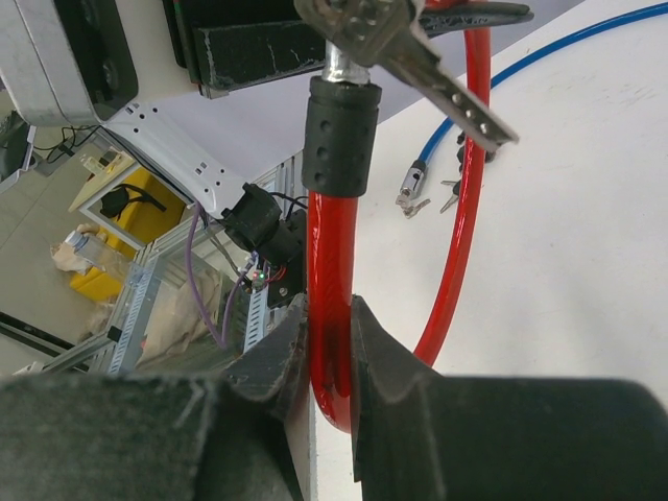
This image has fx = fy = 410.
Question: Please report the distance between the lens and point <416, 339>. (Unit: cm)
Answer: I'd estimate 44.6 cm.

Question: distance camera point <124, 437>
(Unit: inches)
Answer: It's about 1.2 in away.

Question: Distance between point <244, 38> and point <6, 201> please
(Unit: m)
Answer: Roughly 3.068 m.

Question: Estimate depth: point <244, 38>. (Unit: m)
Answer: 0.144 m, roughly.

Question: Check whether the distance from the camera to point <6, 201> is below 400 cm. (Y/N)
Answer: Y.

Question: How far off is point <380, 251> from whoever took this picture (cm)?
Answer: Looks like 56.2 cm.

